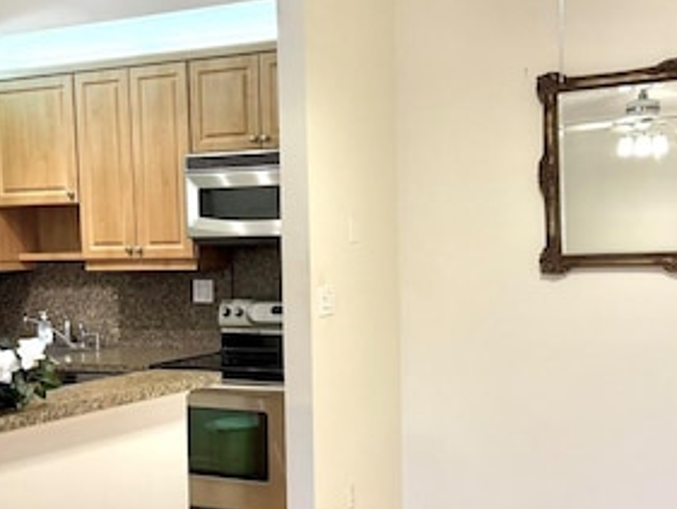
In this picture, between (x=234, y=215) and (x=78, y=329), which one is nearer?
(x=234, y=215)

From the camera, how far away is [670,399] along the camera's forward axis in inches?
164

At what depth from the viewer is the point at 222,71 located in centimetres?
484

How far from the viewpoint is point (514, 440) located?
449 centimetres

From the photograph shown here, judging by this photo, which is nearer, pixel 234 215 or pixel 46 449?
pixel 46 449

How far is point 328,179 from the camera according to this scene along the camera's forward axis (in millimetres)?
4219

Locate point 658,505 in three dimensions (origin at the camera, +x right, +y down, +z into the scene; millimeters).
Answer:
(1263, 989, 4213)

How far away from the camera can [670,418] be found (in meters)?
4.17

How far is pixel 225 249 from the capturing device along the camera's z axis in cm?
521

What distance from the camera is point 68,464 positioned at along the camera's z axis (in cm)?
285

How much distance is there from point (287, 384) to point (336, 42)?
1.36 meters

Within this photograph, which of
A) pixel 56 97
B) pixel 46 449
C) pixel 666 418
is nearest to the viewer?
pixel 46 449

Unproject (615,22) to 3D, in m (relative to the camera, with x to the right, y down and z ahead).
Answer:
(1.08, -0.90, 4.24)

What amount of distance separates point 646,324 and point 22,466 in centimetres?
252

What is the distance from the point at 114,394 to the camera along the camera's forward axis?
2.94 meters

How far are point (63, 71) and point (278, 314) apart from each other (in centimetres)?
178

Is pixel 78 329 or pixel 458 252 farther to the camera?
pixel 78 329

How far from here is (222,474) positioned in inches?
177

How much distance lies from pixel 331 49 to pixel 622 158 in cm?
121

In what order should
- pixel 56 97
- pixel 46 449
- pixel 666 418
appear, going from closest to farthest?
pixel 46 449, pixel 666 418, pixel 56 97

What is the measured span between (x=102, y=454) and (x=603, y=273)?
2.21 meters

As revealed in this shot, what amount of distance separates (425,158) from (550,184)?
23.0 inches

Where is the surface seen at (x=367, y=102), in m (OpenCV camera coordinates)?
(0.12, -0.63, 4.49)
